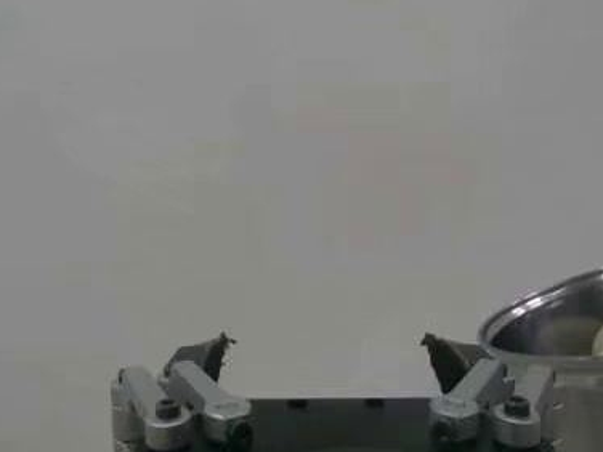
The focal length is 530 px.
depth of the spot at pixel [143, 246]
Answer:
That's 66.6 cm.
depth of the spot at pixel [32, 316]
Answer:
That's 66.8 cm.
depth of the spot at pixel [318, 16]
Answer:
That's 66.5 cm.
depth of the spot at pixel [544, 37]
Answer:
That's 66.7 cm.
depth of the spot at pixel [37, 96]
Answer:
That's 66.6 cm.
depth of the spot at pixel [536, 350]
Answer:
That's 41.9 cm.
